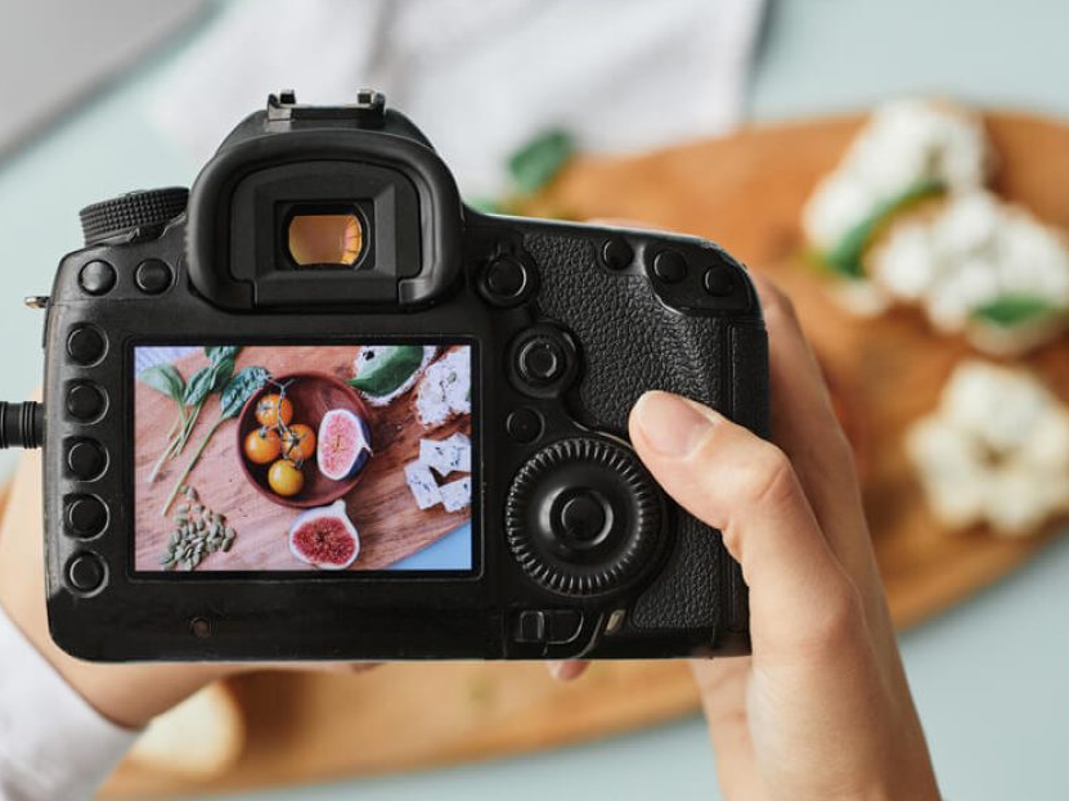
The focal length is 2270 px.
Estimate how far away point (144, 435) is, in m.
0.470
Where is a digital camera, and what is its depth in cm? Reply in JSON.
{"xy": [377, 413], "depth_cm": 47.1}
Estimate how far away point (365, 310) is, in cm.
46.9
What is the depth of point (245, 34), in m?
0.796
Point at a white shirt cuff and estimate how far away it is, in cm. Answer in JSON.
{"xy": [10, 692], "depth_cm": 55.7}
